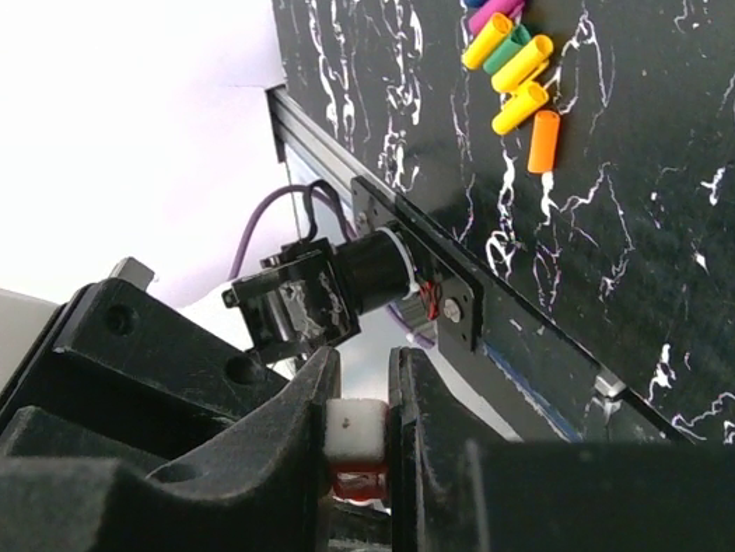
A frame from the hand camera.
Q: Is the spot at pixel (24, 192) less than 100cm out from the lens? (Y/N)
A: Y.
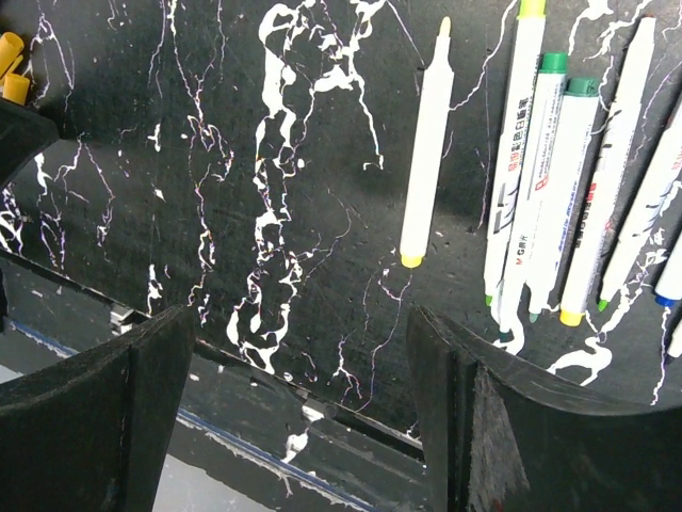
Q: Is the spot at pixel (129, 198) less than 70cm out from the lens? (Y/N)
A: Y.
